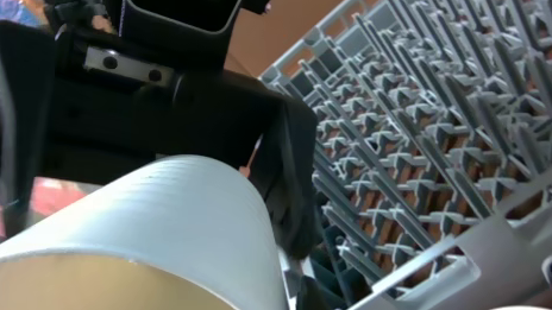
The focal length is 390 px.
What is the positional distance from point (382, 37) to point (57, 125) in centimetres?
54.9

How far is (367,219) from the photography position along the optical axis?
43.5 centimetres

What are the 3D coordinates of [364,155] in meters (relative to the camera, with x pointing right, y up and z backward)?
(0.113, 0.000, -0.492)

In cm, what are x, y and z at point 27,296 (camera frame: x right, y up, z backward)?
(-6.7, -3.9, -10.3)

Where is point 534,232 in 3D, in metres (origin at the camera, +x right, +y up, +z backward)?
(0.172, -0.052, -0.251)

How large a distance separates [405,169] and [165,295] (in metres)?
0.364

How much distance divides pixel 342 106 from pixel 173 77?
0.458 metres

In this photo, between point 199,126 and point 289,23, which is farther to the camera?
point 289,23

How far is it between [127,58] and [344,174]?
1.253 feet

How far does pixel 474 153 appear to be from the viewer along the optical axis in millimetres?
390

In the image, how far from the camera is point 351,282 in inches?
15.55

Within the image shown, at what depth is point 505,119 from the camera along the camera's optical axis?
15.22 inches

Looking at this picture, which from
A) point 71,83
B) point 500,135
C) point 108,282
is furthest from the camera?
point 500,135

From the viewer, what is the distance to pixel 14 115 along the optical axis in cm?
13.1

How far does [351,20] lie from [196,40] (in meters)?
0.554

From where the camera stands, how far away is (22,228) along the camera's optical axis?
0.144 metres

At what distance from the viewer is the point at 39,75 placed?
139mm

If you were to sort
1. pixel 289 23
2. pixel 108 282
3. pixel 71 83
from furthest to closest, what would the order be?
pixel 289 23 > pixel 71 83 > pixel 108 282

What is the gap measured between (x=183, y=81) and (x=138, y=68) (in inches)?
0.76

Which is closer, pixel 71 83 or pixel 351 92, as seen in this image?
pixel 71 83

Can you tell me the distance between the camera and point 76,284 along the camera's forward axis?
117 mm

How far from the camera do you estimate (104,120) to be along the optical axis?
16.9 centimetres

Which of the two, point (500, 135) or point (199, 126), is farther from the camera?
point (500, 135)
